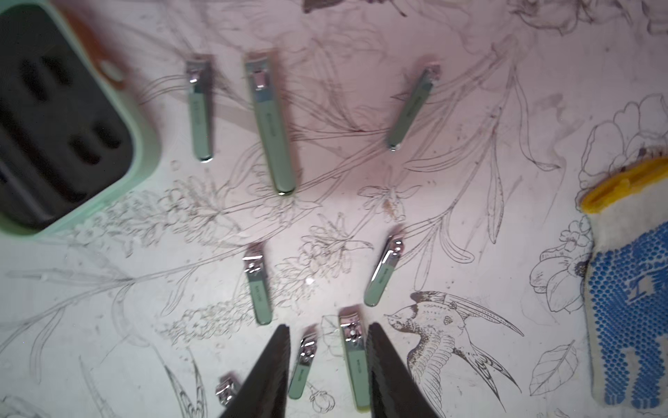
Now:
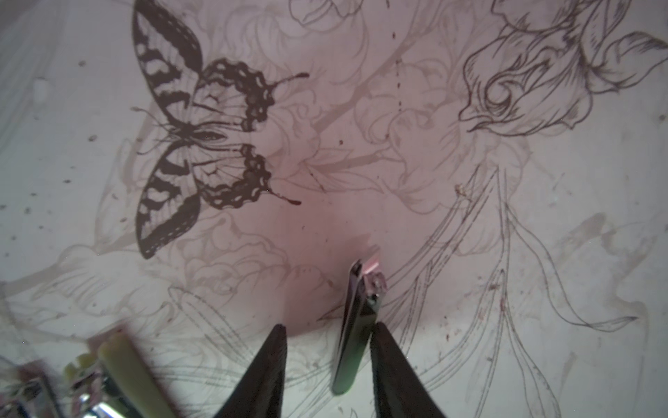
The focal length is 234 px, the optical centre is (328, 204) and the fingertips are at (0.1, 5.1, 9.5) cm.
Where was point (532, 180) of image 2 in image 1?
[533, 57]
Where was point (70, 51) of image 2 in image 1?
out of view
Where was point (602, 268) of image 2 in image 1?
[551, 129]
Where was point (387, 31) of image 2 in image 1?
out of view
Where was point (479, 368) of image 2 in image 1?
[469, 166]
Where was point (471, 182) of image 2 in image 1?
[501, 44]
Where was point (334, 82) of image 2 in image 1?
out of view
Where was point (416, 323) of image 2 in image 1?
[444, 122]
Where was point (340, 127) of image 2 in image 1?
out of view
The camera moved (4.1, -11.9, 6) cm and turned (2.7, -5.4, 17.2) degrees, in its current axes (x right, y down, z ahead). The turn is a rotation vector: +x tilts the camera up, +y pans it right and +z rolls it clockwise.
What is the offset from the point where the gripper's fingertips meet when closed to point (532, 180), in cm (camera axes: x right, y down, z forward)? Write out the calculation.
Match in image 1: (533, 57)
Lens distortion: small
Without the rotation = (533, 57) rotated by (-2.7, 5.4, -17.2) degrees = (511, 2)
Disparity in y = 2 - 180 = -178 px
Pixels from centre = 2 - 204 = -202 px
Depth = (focal length * move down - pixels from centre * move ahead) / disparity = (234 * (-11.9) - (-202) * 6) / (-178) = (-2784.6 - (-1212)) / (-178) = -1572.6 / (-178) = 8.8 cm
Right of the camera = (x - centre x) * depth / focal length = (532 - 328) * 8.8 / 234 = 7.7 cm
Down from the camera = (y - centre y) * depth / focal length = (180 - 204) * 8.8 / 234 = -0.9 cm
From the fingertips = (right, down, depth) - fingertips = (7.7, -0.9, 8.8) - (0.1, 5.1, 9.5) = (7.6, -6.0, -0.7) cm
Between the fingers? no
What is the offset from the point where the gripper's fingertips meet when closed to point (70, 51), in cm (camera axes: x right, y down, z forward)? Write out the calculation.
Match in image 1: out of view, so can't triangulate
Depth by eye: about 8.7 cm
Right of the camera: about -9.6 cm
Down from the camera: about -5.3 cm
From the fingertips = (right, down, depth) - fingertips = (-9.6, -5.3, 8.7) - (0.1, 5.1, 9.5) = (-9.7, -10.4, -0.8) cm
Between the fingers? no
